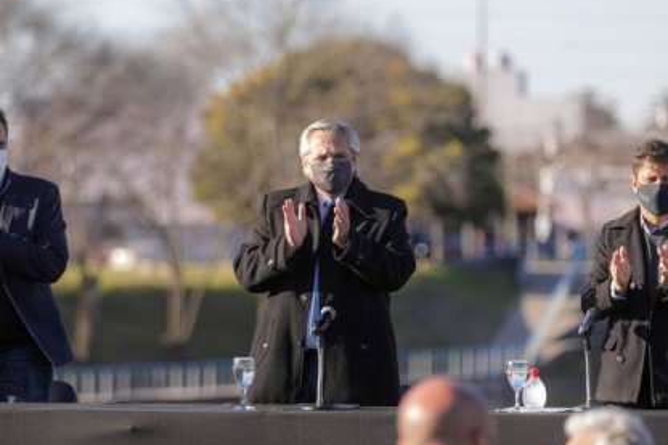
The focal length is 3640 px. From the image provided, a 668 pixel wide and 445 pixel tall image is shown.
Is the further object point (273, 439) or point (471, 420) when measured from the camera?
point (273, 439)

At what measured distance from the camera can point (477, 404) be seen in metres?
8.91

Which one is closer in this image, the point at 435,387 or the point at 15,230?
the point at 435,387

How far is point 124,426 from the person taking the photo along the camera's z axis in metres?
14.5

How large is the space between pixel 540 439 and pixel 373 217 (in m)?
1.67

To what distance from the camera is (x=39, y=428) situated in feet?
48.0

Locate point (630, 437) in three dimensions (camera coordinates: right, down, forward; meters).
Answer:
(0.83, 0.61, 10.25)

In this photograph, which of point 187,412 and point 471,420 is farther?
point 187,412

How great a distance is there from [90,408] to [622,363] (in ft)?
7.95

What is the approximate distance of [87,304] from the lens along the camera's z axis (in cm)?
7934

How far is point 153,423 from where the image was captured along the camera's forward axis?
14.6m

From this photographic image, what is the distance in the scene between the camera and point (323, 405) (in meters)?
14.7

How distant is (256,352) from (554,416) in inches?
74.5

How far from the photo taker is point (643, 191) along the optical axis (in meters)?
15.3

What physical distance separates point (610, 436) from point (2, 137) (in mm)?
5754

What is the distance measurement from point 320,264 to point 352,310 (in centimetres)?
24

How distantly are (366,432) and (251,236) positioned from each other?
1870 mm

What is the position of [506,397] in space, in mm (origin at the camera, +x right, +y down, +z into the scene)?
(3586, 3636, 75633)

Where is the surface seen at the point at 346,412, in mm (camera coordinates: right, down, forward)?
(48, 750, 14403)

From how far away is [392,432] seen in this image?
1432cm

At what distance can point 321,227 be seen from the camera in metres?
15.5
